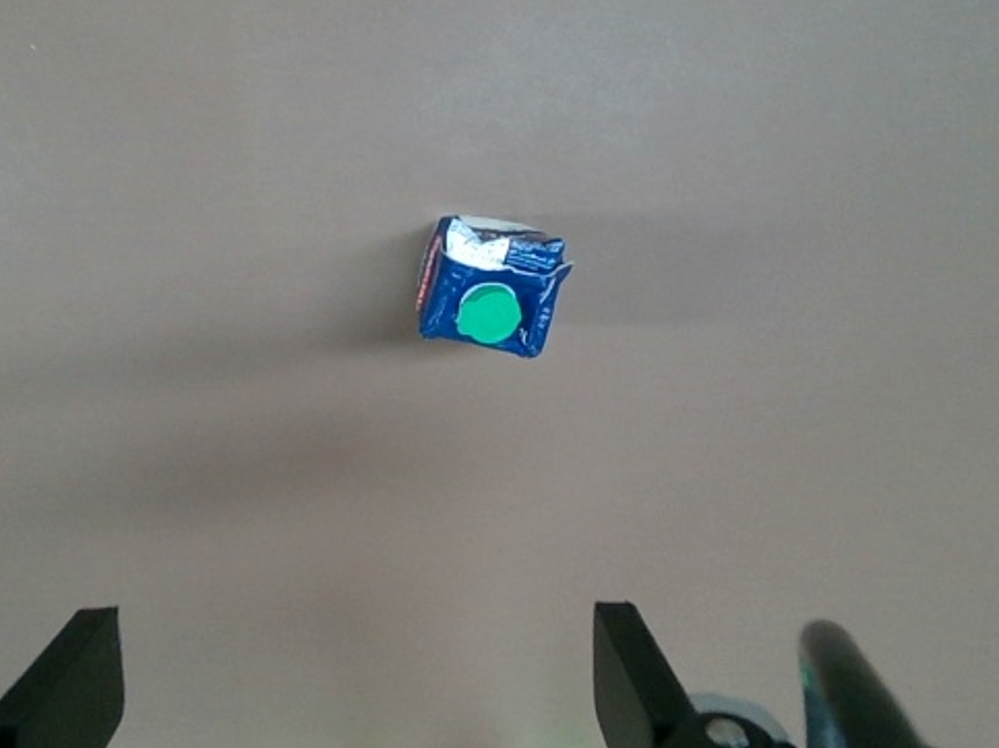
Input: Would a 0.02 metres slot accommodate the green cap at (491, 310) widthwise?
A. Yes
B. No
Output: B.
